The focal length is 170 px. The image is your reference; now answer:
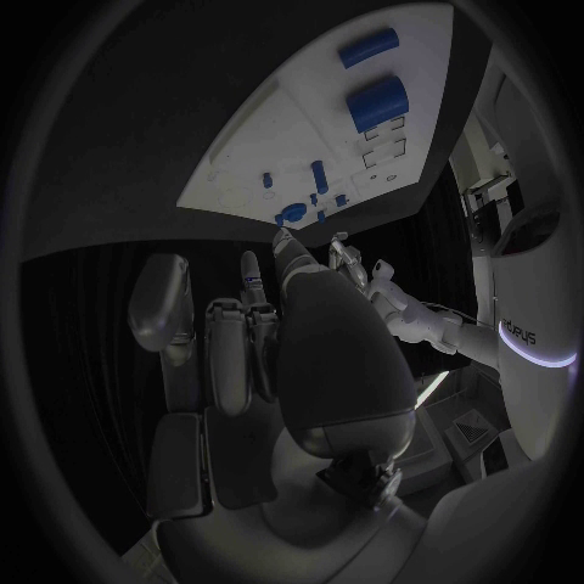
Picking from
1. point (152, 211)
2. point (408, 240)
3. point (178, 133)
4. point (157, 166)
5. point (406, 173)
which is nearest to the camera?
point (178, 133)

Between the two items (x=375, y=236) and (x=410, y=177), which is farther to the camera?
(x=375, y=236)

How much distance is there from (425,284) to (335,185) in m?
1.253

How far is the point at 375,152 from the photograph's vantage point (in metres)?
0.182

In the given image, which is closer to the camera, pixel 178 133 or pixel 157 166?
pixel 178 133

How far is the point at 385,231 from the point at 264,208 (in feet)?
3.645

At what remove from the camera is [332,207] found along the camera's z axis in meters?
0.414

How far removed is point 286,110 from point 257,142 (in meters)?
0.046

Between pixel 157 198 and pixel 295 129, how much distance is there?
22.1 cm

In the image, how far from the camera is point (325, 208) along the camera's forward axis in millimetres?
411

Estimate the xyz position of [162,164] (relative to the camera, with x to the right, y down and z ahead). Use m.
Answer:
(-0.158, -0.127, 0.145)

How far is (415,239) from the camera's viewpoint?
105.2 cm

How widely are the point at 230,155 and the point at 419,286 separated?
4.646ft

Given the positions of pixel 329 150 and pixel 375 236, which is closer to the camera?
pixel 329 150

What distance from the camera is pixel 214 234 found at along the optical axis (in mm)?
395

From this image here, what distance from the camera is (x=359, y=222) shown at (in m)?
0.591

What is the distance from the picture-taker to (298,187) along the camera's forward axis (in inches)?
11.29

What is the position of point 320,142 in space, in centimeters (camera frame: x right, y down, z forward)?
(4.0, -14.8, 16.9)

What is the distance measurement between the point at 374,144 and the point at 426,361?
147.3cm

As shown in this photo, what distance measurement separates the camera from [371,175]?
265mm

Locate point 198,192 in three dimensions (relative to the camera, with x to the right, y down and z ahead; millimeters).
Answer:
(-141, -124, 217)

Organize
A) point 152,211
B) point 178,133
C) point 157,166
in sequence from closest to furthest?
point 178,133
point 157,166
point 152,211

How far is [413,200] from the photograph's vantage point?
0.429 meters
